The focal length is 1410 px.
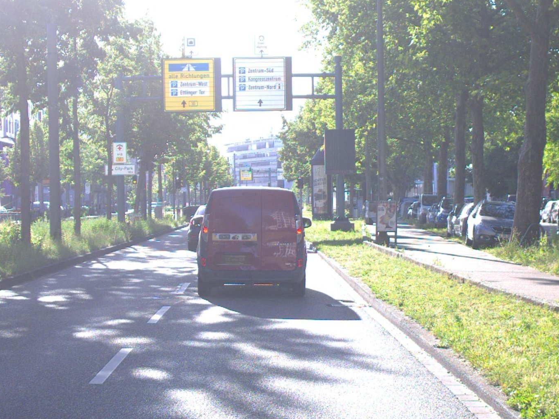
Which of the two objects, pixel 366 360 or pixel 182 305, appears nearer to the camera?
pixel 366 360

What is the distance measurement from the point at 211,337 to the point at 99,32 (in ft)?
96.2

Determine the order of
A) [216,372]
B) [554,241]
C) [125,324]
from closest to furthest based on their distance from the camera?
1. [216,372]
2. [125,324]
3. [554,241]

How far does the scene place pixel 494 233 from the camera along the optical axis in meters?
42.6

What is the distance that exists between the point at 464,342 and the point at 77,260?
19467 millimetres

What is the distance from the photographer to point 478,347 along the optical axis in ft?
43.0

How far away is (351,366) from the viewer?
13093 mm

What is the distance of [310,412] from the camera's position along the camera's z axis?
33.5 feet

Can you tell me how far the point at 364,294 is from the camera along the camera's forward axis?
2414cm

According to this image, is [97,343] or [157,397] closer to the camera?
[157,397]

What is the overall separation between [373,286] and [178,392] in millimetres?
12931

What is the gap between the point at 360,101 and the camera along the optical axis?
6857cm

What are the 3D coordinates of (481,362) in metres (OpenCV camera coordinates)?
(1.76, 1.33, 12.29)

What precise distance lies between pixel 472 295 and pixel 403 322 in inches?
103

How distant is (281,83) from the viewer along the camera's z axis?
196ft

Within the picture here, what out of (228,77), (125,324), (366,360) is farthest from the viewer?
(228,77)

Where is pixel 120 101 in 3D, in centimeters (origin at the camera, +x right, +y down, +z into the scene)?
(-620, -419, 5502)

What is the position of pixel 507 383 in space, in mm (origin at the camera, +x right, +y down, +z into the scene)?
(1757, 1327, 10835)

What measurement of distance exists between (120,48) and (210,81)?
6.39m

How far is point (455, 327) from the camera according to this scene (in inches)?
600

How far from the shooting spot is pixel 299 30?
5972 cm

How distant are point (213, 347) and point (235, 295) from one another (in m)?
8.34

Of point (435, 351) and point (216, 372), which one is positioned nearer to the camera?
point (216, 372)
